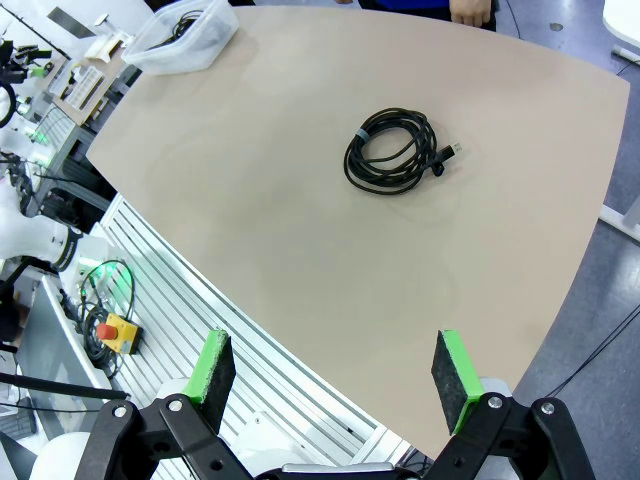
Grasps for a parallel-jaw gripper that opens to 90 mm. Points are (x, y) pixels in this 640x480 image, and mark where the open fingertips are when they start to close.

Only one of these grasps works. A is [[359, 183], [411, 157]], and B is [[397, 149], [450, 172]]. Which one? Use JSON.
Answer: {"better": "B", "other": "finger_hits_object"}

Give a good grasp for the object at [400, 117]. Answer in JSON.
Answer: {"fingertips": [[373, 195], [396, 147]]}

